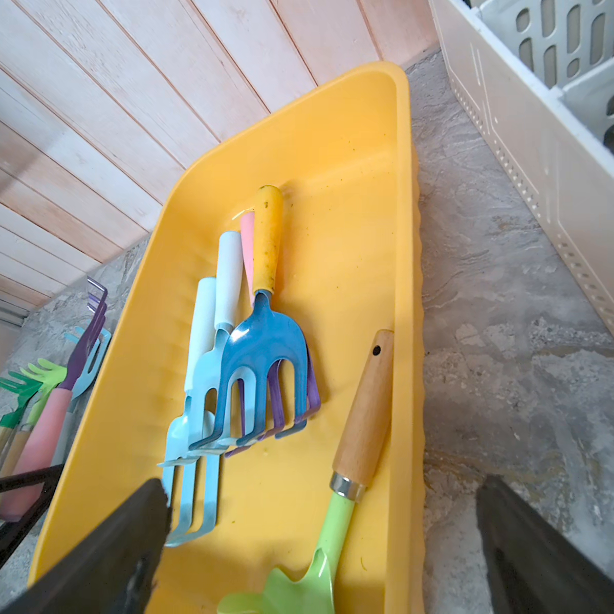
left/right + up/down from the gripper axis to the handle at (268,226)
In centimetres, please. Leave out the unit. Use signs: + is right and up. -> [-5.2, 1.0]
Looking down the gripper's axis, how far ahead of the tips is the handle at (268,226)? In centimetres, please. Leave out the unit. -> 23.0
